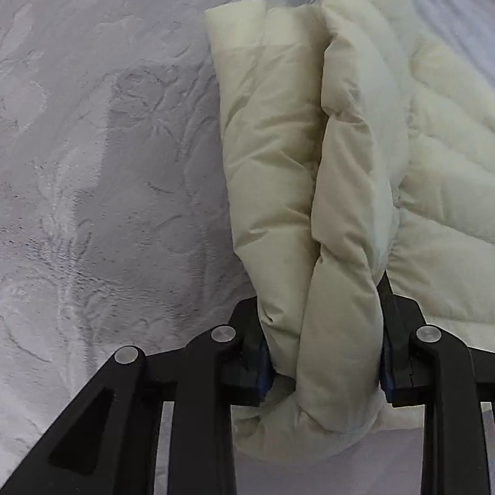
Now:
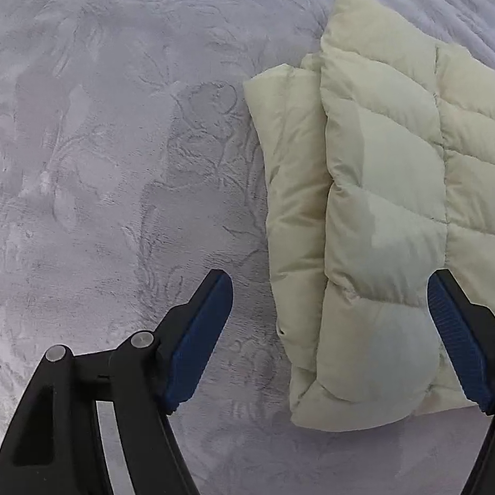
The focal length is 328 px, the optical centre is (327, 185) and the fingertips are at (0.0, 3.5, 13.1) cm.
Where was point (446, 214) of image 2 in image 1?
[399, 197]
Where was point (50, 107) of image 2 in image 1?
out of view
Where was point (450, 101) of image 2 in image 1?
[420, 80]
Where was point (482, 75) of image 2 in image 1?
[457, 64]
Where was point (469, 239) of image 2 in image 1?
[423, 229]
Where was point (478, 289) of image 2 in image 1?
[433, 286]
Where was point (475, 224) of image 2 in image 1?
[431, 213]
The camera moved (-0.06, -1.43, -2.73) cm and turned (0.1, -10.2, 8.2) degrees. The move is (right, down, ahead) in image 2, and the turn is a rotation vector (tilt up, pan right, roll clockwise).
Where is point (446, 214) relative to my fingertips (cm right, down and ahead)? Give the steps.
In image 1: (399, 197)
Lens distortion: too large to triangulate
Depth ≈ 17.2 cm
Right of the camera ≈ 6.6 cm
Down from the camera ≈ 1.6 cm
Offset = (right, down, depth) − fingertips = (6.6, 1.6, 17.2) − (0.0, 3.5, 13.1) = (6.6, -1.9, 4.1) cm
Between the fingers? no
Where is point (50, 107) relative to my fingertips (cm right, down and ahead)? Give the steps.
In image 1: out of view, so can't triangulate
Depth ≈ 15.5 cm
Right of the camera ≈ -18.4 cm
Down from the camera ≈ -5.2 cm
Offset = (right, down, depth) − fingertips = (-18.4, -5.2, 15.5) − (0.0, 3.5, 13.1) = (-18.4, -8.7, 2.4) cm
Between the fingers? no
